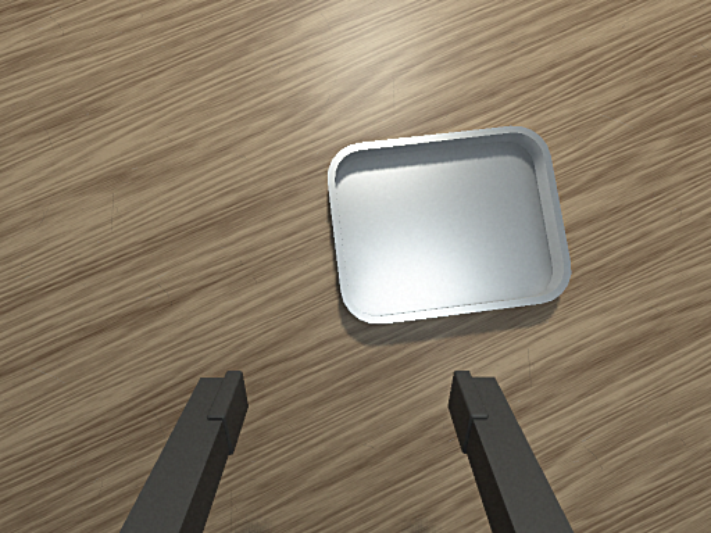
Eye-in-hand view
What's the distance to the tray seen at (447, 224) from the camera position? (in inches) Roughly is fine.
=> 8in
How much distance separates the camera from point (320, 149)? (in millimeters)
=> 208mm
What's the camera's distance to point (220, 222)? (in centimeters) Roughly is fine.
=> 20cm
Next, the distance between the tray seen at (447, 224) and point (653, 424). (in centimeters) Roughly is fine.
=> 16cm
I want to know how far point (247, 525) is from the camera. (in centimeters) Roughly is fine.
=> 19cm
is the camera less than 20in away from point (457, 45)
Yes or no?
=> yes
